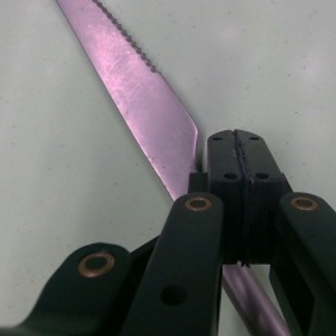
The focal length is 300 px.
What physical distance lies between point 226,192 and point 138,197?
1.88 inches

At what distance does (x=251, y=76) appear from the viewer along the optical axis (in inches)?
4.41

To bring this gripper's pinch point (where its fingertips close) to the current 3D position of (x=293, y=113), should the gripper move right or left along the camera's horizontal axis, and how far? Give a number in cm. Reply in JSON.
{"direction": "right", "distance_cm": 2.1}

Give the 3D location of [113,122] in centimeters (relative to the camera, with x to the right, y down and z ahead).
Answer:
(-2.0, -1.8, 12.1)

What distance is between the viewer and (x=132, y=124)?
110mm

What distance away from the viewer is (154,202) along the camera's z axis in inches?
4.54

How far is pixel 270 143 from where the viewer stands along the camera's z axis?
109mm

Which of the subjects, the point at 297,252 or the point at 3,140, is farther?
the point at 3,140

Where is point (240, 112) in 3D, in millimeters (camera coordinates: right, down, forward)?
(27, -21, 112)

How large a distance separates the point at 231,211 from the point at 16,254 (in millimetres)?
91

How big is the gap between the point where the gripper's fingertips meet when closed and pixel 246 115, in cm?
2.2

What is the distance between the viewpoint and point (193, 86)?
0.381ft

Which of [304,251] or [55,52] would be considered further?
[55,52]

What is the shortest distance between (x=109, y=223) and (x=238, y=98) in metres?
0.068

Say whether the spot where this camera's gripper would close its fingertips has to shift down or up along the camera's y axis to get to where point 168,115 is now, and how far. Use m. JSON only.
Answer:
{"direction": "up", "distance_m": 0.020}

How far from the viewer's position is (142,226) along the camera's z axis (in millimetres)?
117

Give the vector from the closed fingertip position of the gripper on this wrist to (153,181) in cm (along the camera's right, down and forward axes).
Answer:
(-3.1, 0.3, 0.5)

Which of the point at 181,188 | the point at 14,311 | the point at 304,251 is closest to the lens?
the point at 304,251

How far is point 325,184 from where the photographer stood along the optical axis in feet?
0.341

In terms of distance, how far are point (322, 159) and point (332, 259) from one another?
62mm

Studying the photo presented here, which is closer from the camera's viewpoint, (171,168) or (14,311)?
(171,168)

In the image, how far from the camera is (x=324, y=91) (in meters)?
0.106

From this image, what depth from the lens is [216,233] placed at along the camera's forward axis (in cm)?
6.3

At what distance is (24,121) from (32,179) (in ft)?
0.078

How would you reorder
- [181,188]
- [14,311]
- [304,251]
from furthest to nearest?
[14,311] → [181,188] → [304,251]

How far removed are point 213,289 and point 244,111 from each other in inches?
3.03

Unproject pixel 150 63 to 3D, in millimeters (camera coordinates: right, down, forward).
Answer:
(-6, -41, 120)
